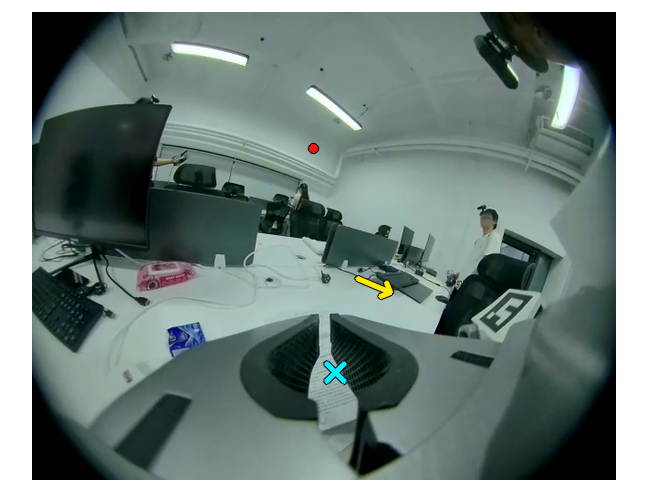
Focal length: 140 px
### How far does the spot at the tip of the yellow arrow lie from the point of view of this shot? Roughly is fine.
0.7 m

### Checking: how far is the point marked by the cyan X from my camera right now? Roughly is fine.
0.2 m

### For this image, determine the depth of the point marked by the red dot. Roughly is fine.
3.0 m

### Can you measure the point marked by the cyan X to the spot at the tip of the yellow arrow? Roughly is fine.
0.6 m

